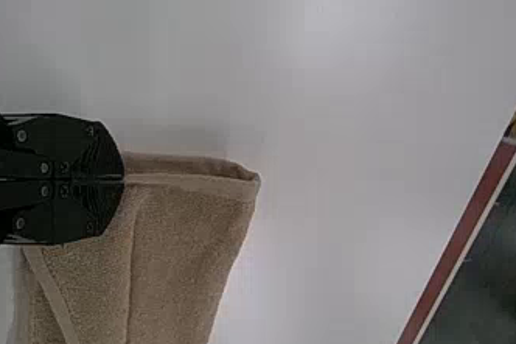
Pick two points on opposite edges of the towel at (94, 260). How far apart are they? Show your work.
True size ≈ 14.4 cm
Edges: (21, 257), (229, 268)
Size in the image = sqrt((229 - 21)^2 + (268 - 257)^2) = 208 px
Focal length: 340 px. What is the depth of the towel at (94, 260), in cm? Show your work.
Distance from the camera = focal length * true size / size in the image = 340 * 14.4 / 208 = 23.5 cm
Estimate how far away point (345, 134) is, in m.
0.308
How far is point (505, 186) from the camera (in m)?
2.540
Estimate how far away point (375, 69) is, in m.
0.295
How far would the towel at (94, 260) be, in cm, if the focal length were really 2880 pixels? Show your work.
Distance from the camera = focal length * true size / size in the image = 2880 * 14.4 / 208 = 199.4 cm
